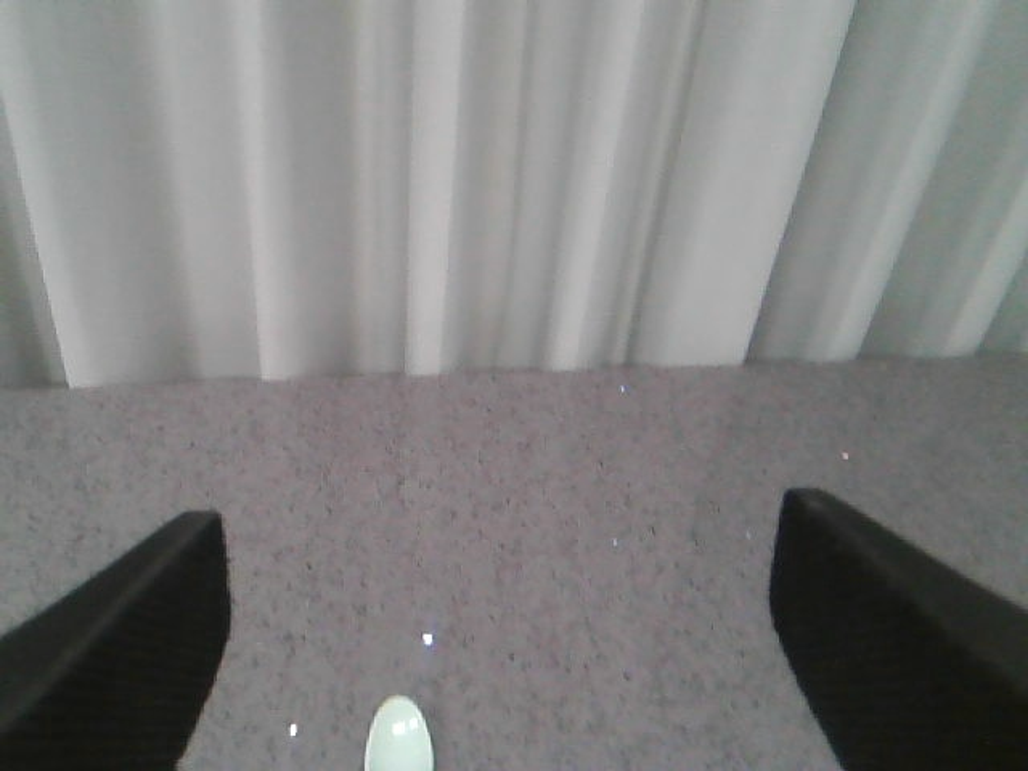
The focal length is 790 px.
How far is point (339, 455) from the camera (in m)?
0.590
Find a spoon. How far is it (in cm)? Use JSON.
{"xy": [397, 746], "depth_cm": 39.8}
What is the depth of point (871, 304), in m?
0.721
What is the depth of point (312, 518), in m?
0.534
